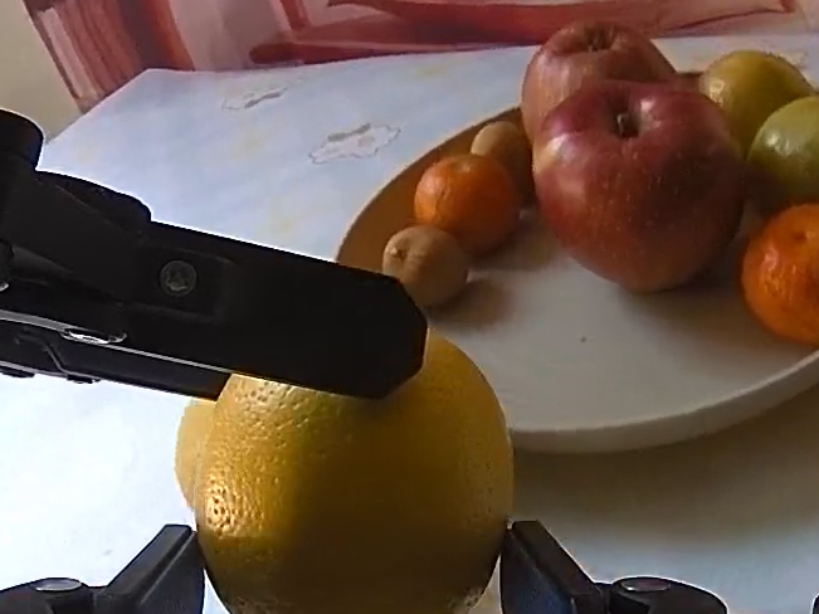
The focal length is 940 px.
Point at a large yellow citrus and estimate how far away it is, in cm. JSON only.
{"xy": [349, 521], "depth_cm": 12.3}
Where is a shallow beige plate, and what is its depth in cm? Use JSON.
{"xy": [586, 362], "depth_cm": 27.1}
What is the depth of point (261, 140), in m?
0.510
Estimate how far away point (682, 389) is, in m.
0.248
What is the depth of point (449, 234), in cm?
31.7
